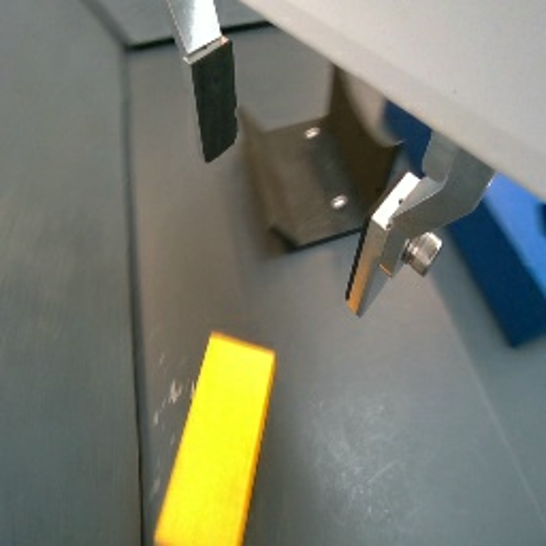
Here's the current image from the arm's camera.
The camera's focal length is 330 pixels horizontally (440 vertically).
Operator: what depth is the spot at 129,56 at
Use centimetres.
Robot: About 43.2 centimetres
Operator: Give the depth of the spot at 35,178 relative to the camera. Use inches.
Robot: About 10.1 inches
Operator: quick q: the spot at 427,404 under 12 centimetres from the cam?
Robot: Nope
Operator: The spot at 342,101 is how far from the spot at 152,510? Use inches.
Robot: About 11.9 inches
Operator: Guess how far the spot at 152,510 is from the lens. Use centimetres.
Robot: About 21.7 centimetres
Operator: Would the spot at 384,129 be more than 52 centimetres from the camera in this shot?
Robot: Nope
